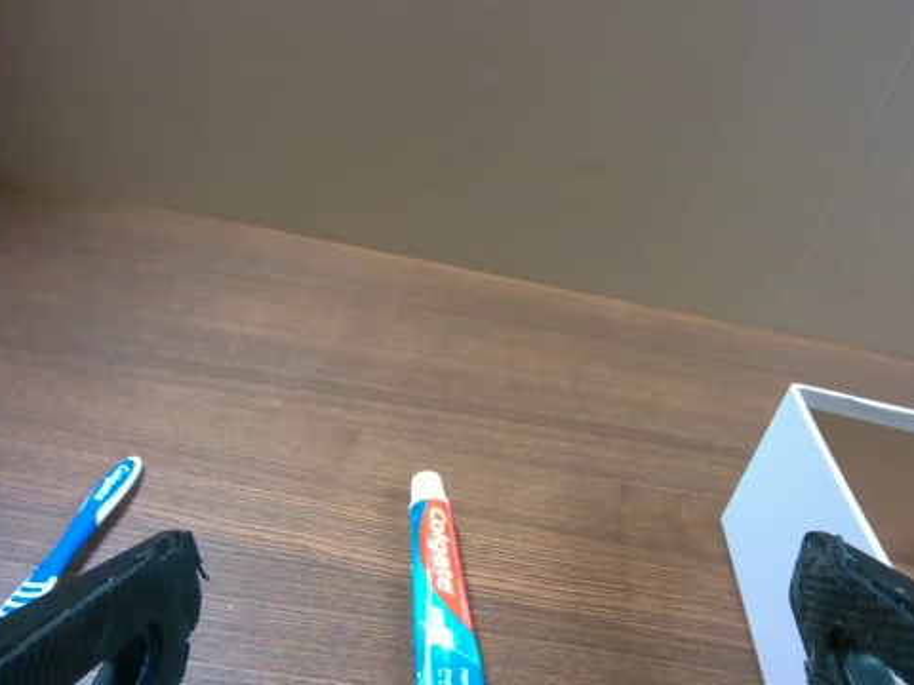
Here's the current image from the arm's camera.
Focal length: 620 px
Input: Suppose the robot picks up the blue toothbrush seen at [120, 478], then the red-and-blue toothpaste tube seen at [446, 640]. Which way does its hand move between the picks, right or left? Format: JSON
Output: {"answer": "right"}
Input: If someone blew on the blue toothbrush seen at [120, 478] from the side facing the middle of the photo, which way would it drift in the image, left or right? Format: JSON
Output: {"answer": "left"}
Input: Treating the picture as a map oriented with north at the top, which is further south: the blue toothbrush seen at [120, 478] or the red-and-blue toothpaste tube seen at [446, 640]? Format: JSON
Output: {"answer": "the red-and-blue toothpaste tube"}
Input: Tearing strips off a print of this image starting at its top, which of the blue toothbrush seen at [120, 478] or the red-and-blue toothpaste tube seen at [446, 640] is torn away first? Format: JSON
Output: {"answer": "the blue toothbrush"}
